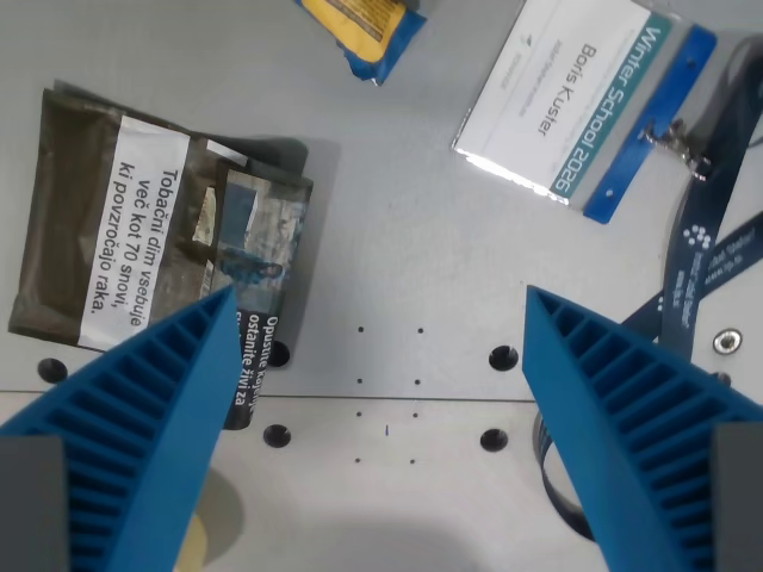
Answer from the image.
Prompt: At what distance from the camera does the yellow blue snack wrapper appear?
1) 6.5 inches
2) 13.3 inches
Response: 2) 13.3 inches

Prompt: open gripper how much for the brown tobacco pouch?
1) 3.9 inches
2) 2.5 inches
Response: 1) 3.9 inches

